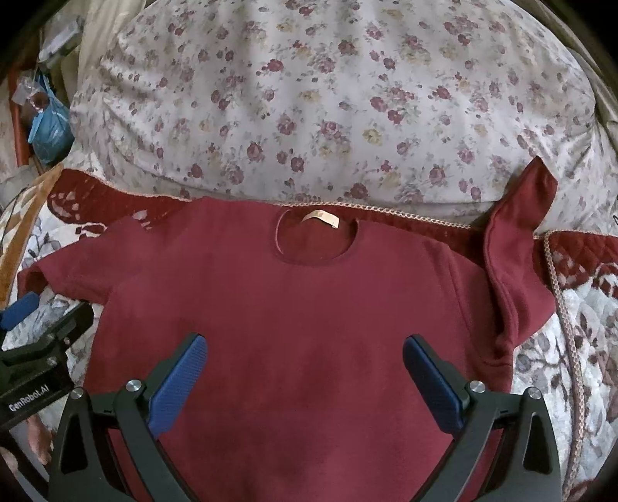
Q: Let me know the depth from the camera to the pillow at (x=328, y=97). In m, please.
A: 0.271
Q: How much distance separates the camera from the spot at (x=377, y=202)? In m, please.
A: 0.315
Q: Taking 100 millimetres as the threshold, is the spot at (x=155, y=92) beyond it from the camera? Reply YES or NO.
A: YES
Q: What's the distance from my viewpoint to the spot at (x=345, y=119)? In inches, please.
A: 10.9
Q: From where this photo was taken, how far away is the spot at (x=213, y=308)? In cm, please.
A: 18.6
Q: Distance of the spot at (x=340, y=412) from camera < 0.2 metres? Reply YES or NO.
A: YES
